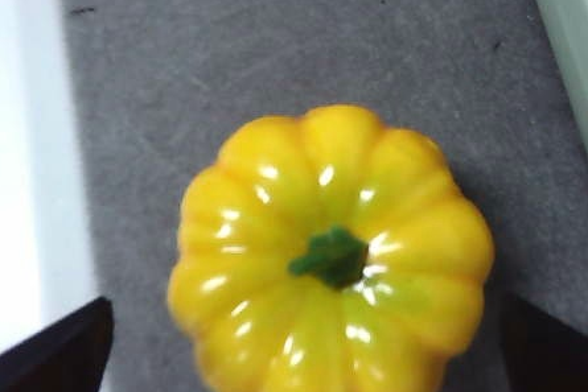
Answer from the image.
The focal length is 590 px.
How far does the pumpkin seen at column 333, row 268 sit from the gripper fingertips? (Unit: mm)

12 mm

